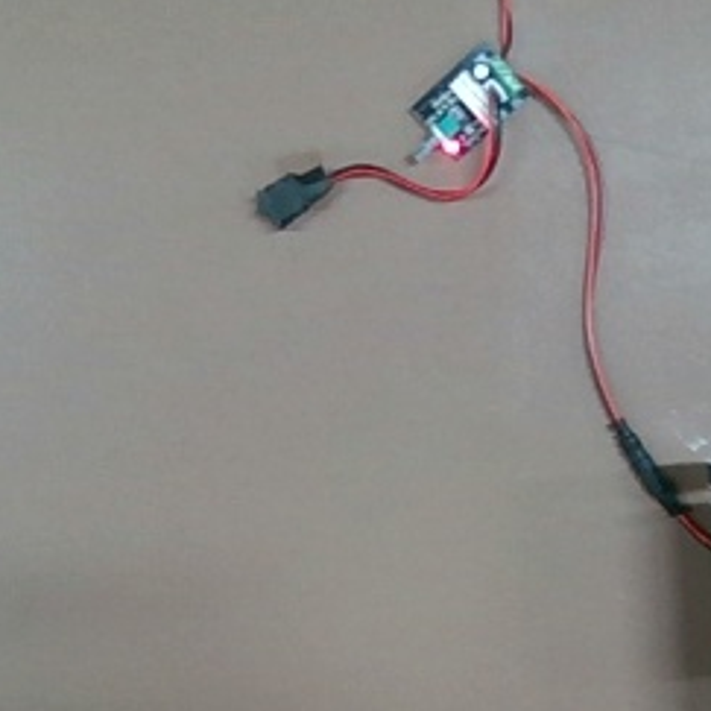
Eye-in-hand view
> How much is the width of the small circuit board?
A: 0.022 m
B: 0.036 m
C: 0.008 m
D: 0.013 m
B
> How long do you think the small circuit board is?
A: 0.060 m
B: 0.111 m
A
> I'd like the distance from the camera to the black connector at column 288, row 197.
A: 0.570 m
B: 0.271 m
A
